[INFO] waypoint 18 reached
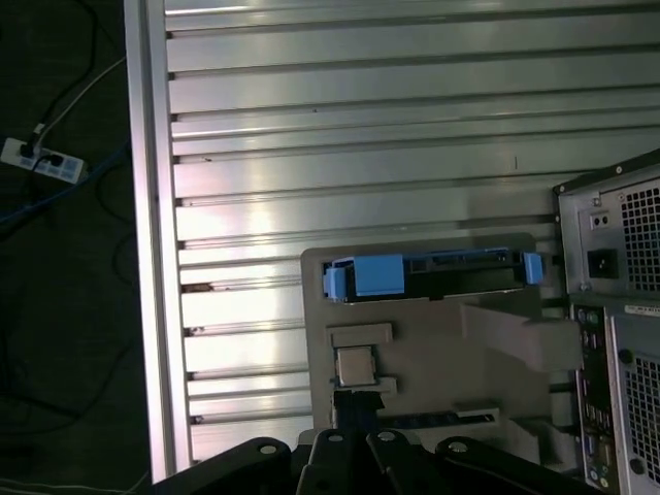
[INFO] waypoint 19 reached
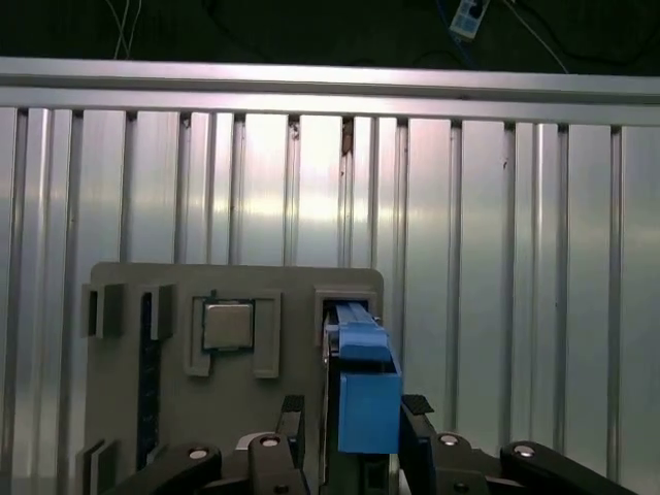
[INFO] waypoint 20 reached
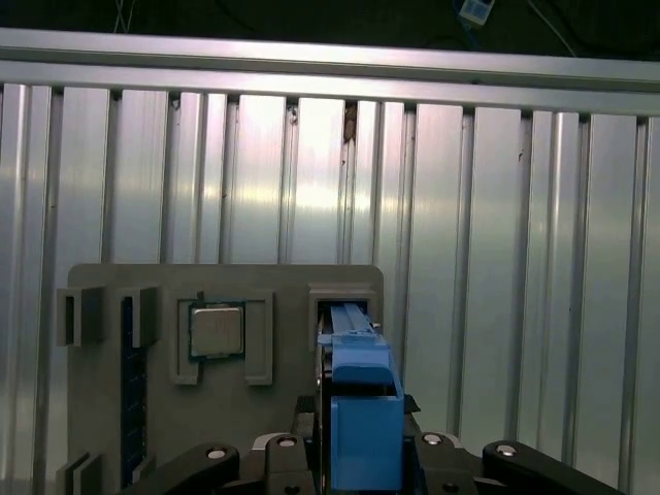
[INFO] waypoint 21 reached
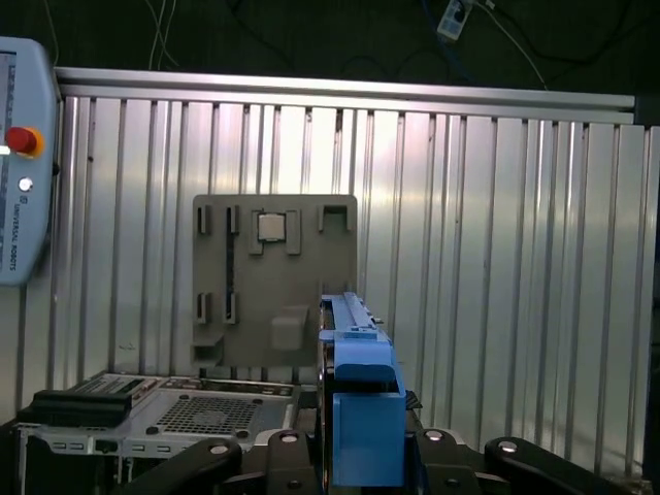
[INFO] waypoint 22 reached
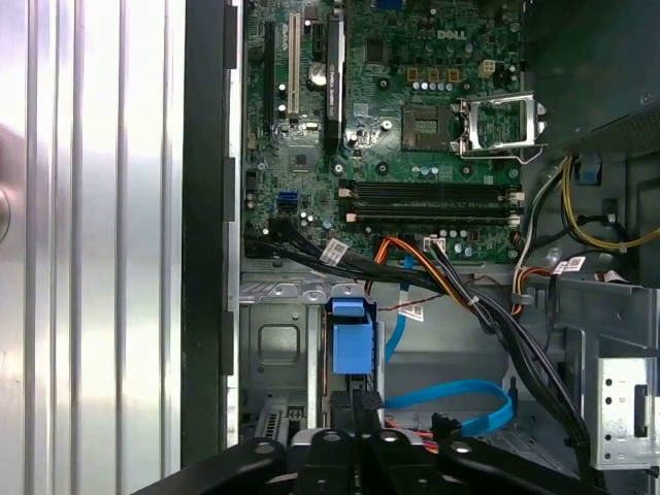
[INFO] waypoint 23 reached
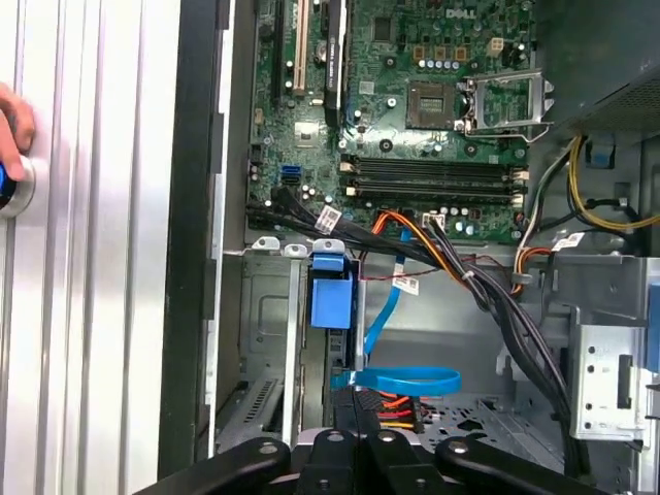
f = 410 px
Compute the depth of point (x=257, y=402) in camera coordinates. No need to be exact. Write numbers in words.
Three hundred five millimetres

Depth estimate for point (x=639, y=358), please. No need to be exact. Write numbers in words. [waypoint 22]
Two hundred nineteen millimetres

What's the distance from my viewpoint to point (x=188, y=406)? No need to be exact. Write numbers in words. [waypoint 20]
Two hundred sixty-seven millimetres

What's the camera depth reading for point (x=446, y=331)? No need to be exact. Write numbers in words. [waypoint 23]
Three hundred seventy-seven millimetres

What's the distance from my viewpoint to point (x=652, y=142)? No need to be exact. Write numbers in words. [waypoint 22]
Three hundred eight millimetres

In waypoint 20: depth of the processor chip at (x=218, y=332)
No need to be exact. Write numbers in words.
Two hundred fifty-eight millimetres

